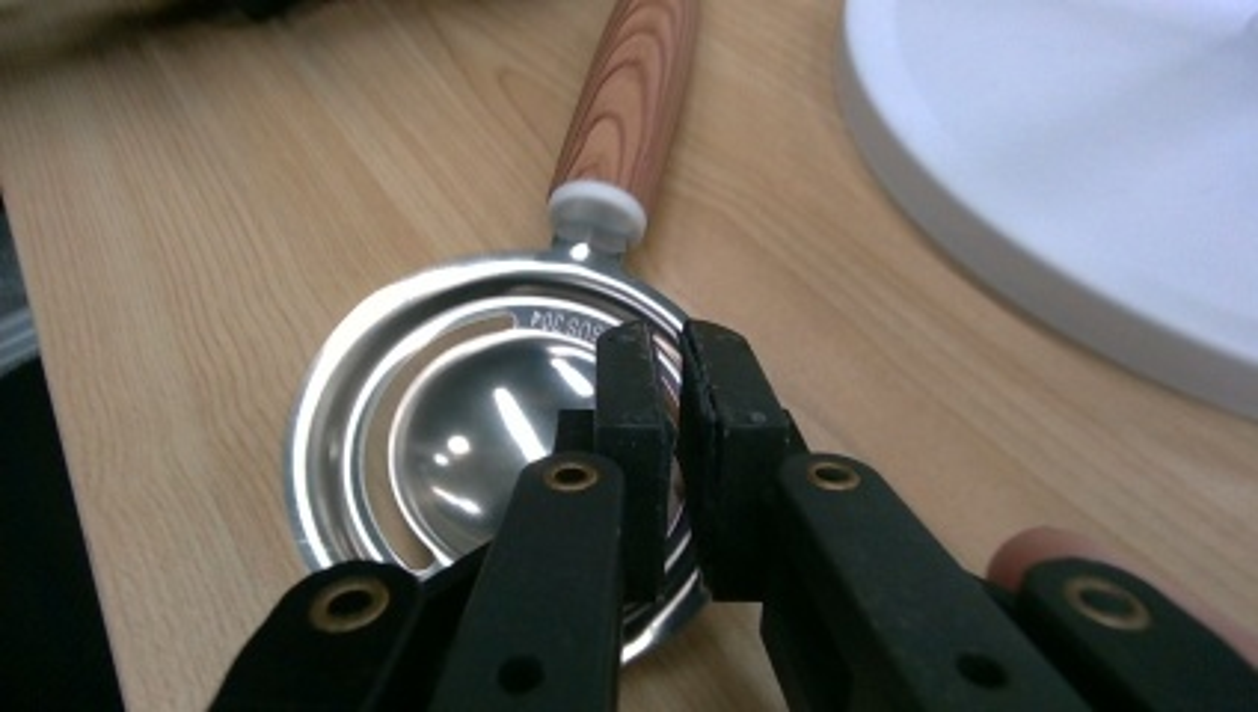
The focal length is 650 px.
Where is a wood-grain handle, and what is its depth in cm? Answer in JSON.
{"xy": [630, 90], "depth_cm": 14.7}
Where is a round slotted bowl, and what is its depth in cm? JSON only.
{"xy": [446, 425], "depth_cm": 10.0}
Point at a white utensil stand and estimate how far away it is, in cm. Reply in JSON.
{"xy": [1069, 146], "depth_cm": 13.3}
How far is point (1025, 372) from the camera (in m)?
0.117
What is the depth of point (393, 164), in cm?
16.1
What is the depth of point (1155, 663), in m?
0.049
